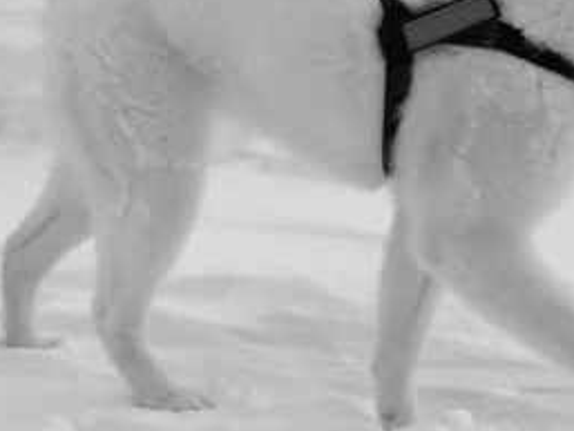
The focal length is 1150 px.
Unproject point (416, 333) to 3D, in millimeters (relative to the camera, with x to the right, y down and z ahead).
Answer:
(318, 290, 2844)

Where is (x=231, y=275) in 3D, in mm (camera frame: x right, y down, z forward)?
(-190, 204, 3907)

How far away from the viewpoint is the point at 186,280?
3911mm

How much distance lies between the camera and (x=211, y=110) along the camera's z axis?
9.32 feet

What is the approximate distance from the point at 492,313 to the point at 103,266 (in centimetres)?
105

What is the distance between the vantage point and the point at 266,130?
279 centimetres

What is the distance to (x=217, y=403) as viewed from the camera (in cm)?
292

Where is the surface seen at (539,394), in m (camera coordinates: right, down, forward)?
(0.65, 0.46, 2.98)

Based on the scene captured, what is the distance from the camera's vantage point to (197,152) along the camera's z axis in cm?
287

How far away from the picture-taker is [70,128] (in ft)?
9.59

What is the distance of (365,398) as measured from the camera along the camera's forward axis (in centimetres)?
300

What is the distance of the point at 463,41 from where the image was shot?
242cm

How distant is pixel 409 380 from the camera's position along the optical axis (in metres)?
2.84
